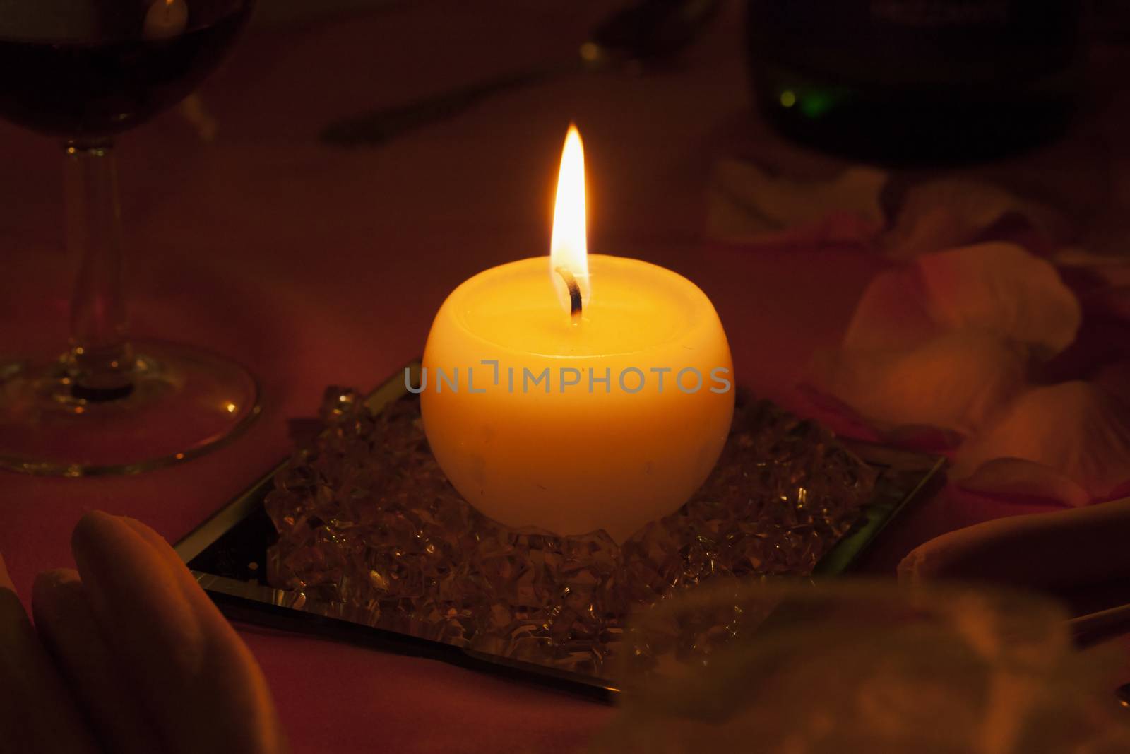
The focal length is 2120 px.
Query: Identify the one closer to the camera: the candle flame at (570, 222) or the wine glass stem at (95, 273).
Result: candle flame
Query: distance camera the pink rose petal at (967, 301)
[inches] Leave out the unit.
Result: 21.6
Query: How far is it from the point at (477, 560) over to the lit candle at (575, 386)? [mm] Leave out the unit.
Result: 40
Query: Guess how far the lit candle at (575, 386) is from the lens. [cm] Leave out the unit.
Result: 42.1
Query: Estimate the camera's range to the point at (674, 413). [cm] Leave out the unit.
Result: 42.7
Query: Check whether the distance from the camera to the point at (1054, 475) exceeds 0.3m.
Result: yes
